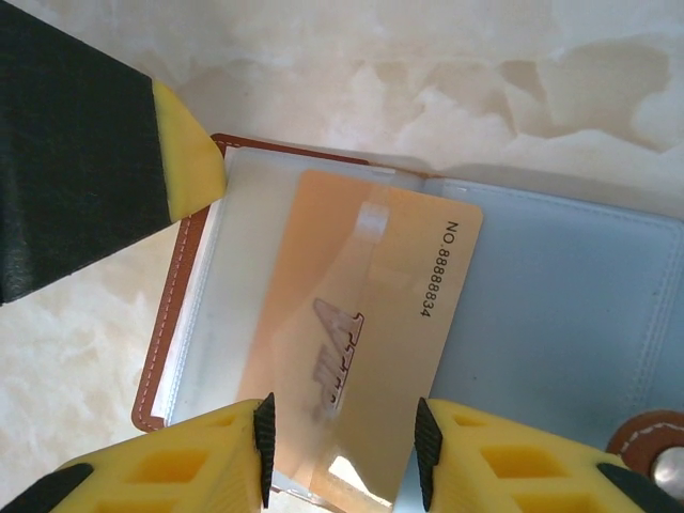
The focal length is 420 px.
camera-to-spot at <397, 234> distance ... 112 mm.
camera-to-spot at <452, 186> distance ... 119 mm.
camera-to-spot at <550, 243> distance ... 102 mm.
